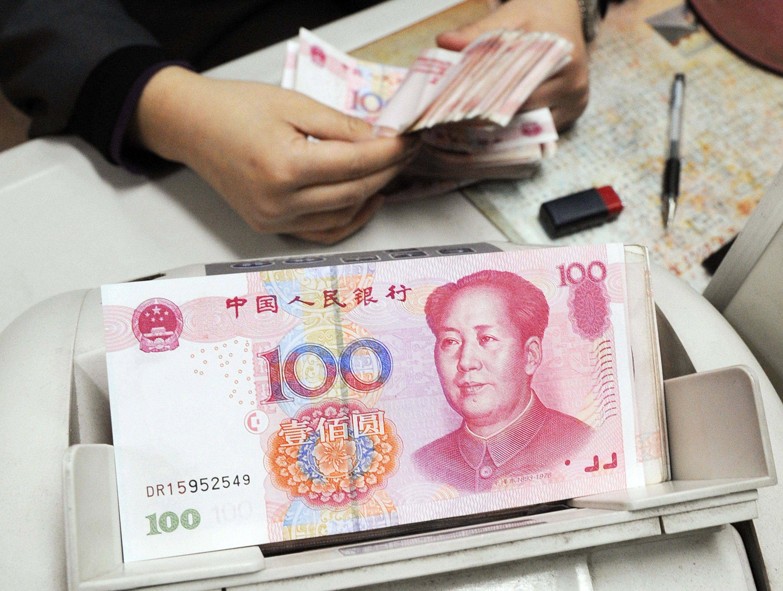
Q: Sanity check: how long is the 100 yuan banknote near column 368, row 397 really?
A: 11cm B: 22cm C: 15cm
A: C
